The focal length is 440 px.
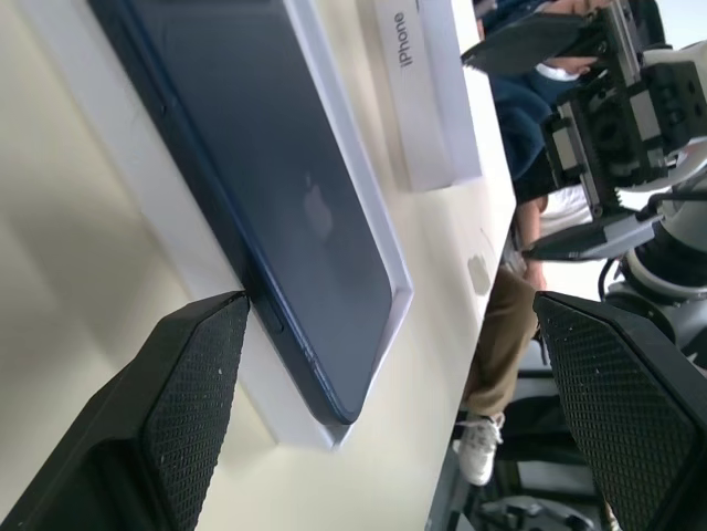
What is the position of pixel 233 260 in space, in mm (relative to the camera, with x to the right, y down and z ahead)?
(-28, -2, 99)

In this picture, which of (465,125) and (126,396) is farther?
(465,125)

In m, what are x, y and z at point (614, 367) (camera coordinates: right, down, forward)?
(0.043, 0.017, 0.071)

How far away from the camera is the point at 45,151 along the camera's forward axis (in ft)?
0.27

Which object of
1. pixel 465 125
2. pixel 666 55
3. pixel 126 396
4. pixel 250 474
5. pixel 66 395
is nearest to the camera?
pixel 126 396

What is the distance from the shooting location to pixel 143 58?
82 millimetres

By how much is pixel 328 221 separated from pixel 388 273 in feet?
0.20

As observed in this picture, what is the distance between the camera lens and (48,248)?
82 mm

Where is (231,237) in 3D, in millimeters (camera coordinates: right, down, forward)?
(-28, -7, 96)

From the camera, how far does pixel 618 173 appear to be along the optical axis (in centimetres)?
19.5

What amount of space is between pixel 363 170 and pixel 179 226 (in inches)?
4.31

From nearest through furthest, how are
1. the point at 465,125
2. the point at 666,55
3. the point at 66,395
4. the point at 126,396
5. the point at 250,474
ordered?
the point at 126,396 → the point at 66,395 → the point at 250,474 → the point at 666,55 → the point at 465,125

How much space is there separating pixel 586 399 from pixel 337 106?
0.14 metres

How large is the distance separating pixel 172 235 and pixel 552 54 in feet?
0.57

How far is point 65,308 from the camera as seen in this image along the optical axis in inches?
3.29

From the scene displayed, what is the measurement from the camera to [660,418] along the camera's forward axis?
0.06m

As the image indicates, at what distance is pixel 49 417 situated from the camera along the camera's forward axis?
0.08 metres

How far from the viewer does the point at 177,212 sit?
0.10 metres

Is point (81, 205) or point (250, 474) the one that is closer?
point (81, 205)

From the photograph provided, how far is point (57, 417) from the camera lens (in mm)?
79

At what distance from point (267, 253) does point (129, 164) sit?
0.117ft

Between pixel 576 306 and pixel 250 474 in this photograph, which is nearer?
pixel 576 306

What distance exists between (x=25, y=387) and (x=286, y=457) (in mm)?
75
